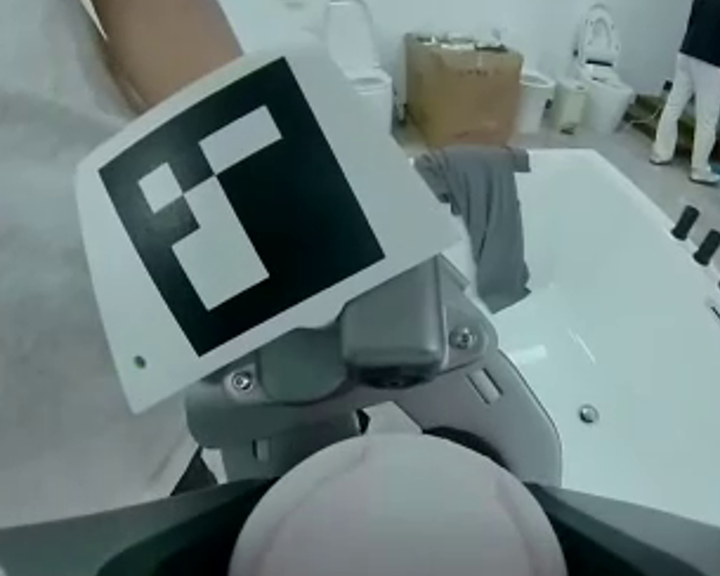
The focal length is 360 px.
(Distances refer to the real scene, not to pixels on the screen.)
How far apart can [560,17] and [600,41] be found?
1.357 feet

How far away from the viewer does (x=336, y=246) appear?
0.085 m

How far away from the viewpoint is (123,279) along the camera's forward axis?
0.285ft

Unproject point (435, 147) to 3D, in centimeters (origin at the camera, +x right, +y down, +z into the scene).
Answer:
(48.7, -94.4, 228.3)

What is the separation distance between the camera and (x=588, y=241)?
1.003m

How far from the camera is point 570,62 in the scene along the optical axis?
2.482 meters

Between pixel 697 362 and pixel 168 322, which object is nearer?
pixel 168 322

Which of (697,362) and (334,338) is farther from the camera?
(697,362)

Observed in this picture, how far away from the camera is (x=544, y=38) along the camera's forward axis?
2360mm

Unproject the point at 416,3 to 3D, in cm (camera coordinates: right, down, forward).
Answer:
(34.6, -203.4, 218.2)

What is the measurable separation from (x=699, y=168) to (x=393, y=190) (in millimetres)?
3200

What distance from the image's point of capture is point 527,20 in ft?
7.434

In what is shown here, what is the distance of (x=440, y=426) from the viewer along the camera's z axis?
10.2 centimetres

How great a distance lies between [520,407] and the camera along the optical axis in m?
0.100

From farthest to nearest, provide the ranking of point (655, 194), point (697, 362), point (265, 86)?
point (655, 194) → point (697, 362) → point (265, 86)

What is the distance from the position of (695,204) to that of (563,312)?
1834 mm

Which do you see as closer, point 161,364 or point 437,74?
point 161,364

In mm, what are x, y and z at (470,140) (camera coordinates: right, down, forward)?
(721, -999, 2244)

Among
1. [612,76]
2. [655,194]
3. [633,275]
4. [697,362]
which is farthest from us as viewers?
[612,76]

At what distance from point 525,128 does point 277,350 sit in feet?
9.570

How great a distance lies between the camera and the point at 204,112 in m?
0.083

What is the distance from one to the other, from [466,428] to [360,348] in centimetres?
4.7

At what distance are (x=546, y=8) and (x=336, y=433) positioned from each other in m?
3.391
